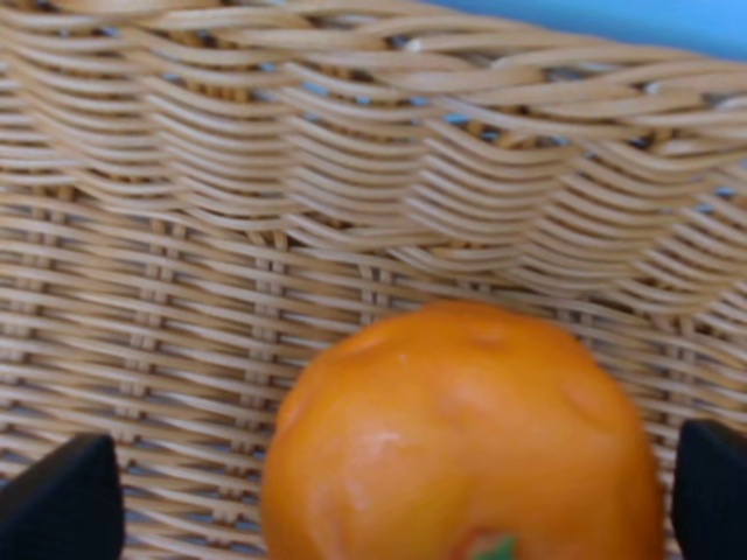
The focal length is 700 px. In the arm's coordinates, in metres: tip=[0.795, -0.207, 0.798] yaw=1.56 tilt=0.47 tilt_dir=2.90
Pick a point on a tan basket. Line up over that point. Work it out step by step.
Tan basket: pixel (239, 181)
Where the gripper would land: (399, 466)
Error right in the image ≈ -0.029 m
Error up in the image ≈ 0.054 m
Image right, in the arm's axes = (cos(yaw), sin(yaw)) = (cos(1.56), sin(1.56)) = (0.011, 1.000)
Image up, in the arm's axes = (-sin(yaw), cos(yaw)) = (-1.000, 0.011)
Move = error right * image right + error up * image up = -0.029 * (0.011, 1.000) + 0.054 * (-1.000, 0.011) = (-0.054, -0.028) m
Target = tip + move = (0.795, -0.207) + (-0.054, -0.028) = (0.741, -0.235) m
Length of the move = sqrt((-0.054)^2 + (-0.028)^2) = 0.061 m
Already lined up (within 0.02 m)? 0.061 >= 0.02, so no
